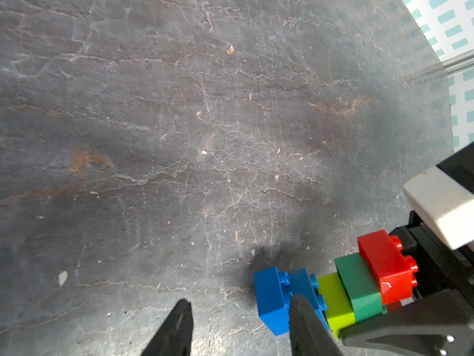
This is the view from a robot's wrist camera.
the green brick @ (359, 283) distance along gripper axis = 0.051 metres
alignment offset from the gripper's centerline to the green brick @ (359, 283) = right by 0.083 metres, down by 0.044 metres
